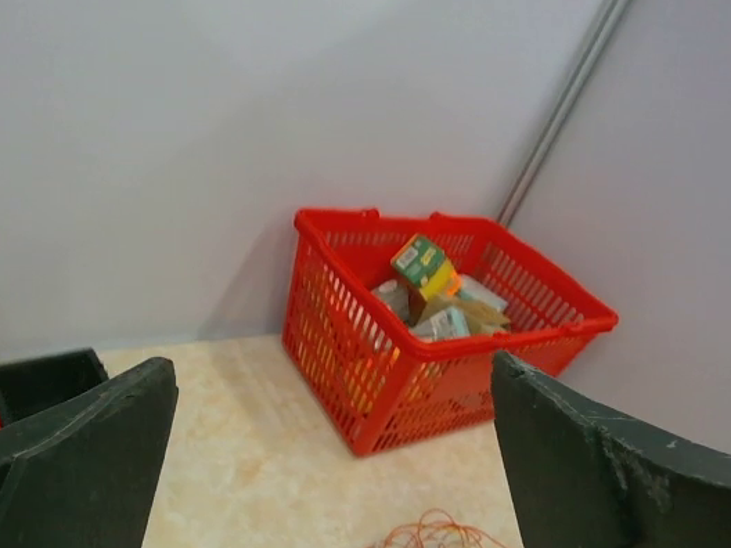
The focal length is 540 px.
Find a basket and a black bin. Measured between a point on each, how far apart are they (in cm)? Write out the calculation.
Basket: at (392, 390), depth: about 66.1 cm
Black bin: at (25, 388), depth: about 62.8 cm
Gap across the image: about 43.3 cm
Depth gap = 66.1 - 62.8 = 3.3 cm
Distance = sqrt(gap across the image^2 + depth gap^2) = sqrt(43.3^2 + 3.3^2) = 43.4 cm
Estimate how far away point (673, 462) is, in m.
0.074
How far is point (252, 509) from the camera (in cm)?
64.2
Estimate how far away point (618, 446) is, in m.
0.083
